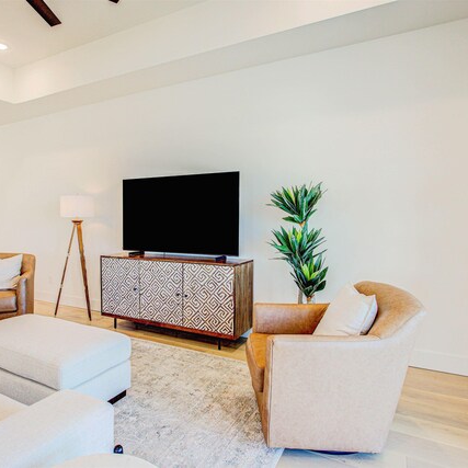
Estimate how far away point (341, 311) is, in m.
1.95
